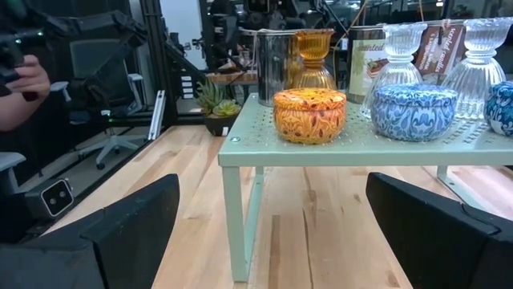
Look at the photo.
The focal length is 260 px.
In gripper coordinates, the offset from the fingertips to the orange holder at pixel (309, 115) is 1.1 in to the right, 0.3 in up and 3.8 in forward.
